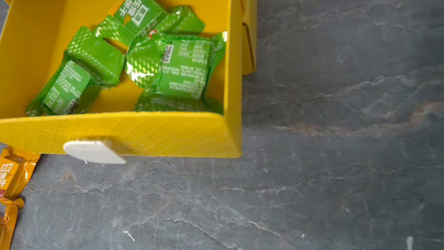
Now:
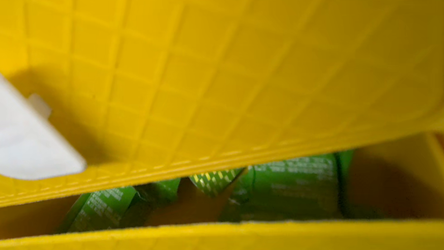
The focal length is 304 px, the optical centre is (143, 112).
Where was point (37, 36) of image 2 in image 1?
out of view
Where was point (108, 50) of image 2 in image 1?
out of view
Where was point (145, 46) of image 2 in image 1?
out of view
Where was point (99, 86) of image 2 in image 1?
out of view
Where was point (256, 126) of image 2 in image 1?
out of view
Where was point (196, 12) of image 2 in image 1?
out of view
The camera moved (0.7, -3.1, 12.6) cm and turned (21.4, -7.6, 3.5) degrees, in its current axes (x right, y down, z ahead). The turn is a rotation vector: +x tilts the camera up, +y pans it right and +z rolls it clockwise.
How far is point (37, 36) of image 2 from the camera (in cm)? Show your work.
In image 1: out of view, so can't triangulate
Estimated depth ≈ 6.4 cm
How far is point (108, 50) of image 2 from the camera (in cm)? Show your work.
In image 1: out of view, so can't triangulate
Estimated depth ≈ 6.3 cm
